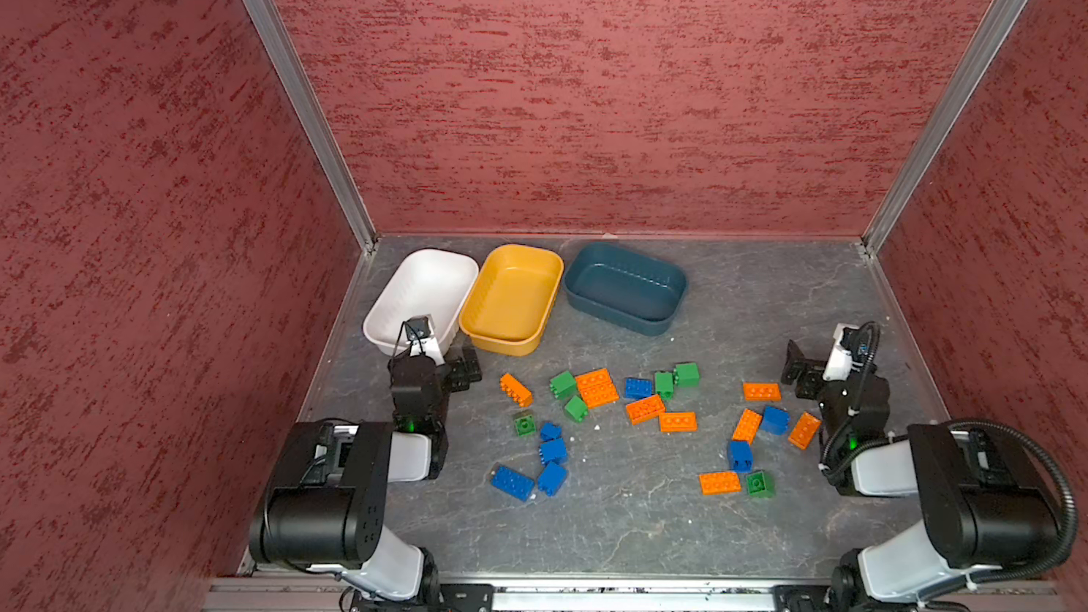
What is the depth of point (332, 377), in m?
1.034
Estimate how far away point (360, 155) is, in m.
1.106
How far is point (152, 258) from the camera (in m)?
0.672
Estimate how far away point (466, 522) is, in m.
0.845
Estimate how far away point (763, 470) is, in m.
0.895
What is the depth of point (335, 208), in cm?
115.6
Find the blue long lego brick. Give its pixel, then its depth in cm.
(507, 480), 86.8 cm
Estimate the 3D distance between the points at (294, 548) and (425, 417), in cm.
29.2
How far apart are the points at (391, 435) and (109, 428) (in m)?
0.369
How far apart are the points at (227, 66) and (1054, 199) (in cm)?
125.5
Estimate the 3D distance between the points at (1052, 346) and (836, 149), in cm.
50.9
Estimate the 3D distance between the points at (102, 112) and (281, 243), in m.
0.366
